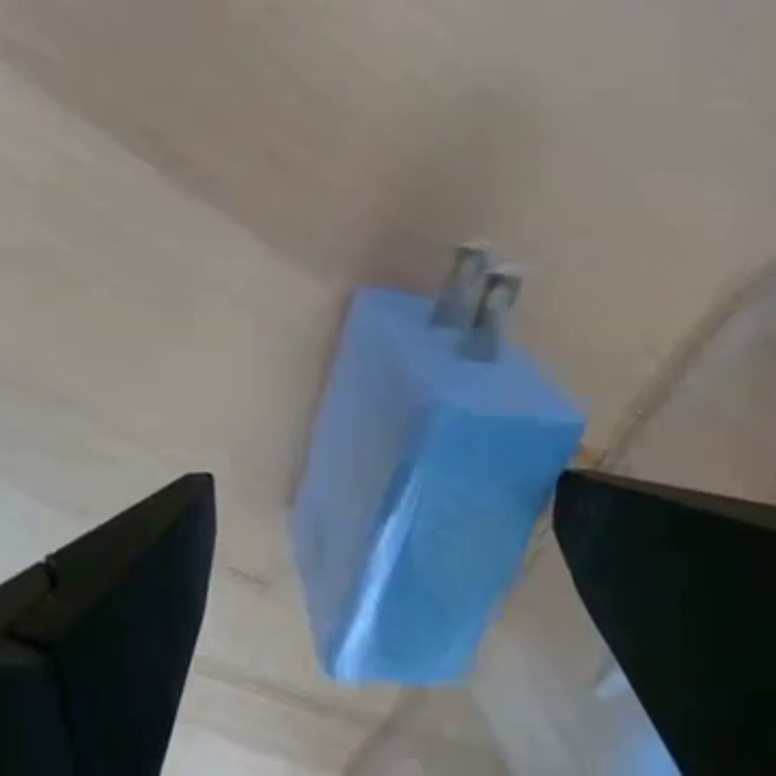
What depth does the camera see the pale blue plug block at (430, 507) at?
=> 10.2 cm, roughly.
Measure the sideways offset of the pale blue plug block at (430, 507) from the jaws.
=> 0.4 cm to the right, roughly.
